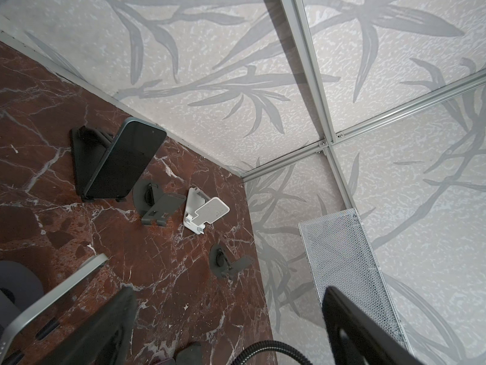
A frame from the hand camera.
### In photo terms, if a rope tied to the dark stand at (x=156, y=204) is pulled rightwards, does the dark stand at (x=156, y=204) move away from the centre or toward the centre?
toward the centre

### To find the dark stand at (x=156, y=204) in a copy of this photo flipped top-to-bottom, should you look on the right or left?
left

